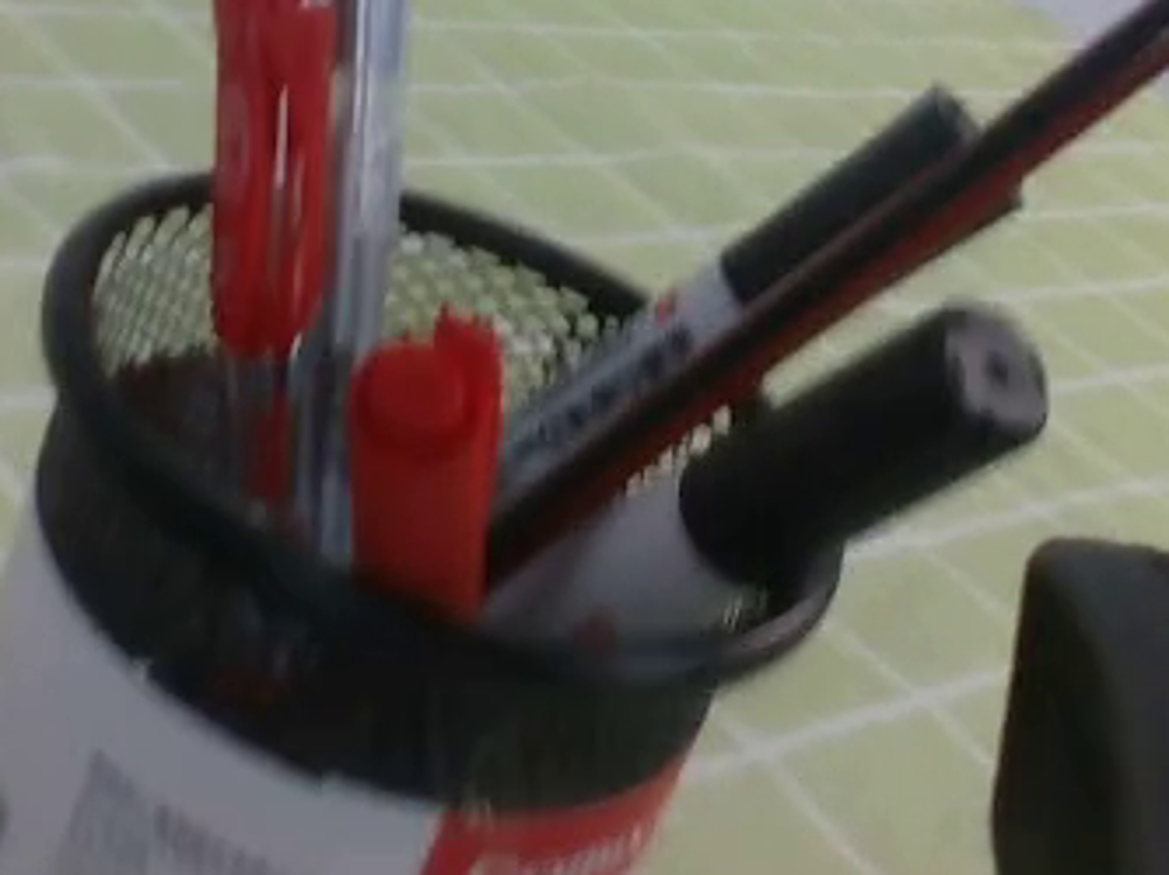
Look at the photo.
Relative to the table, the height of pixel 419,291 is ninety-four millimetres.
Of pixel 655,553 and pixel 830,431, pixel 655,553 is lower.
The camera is two hundred fifteen millimetres above the table.
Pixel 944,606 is zero millimetres above the table.
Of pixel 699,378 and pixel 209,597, pixel 699,378 is higher.
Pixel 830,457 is one hundred twenty-seven millimetres above the table.
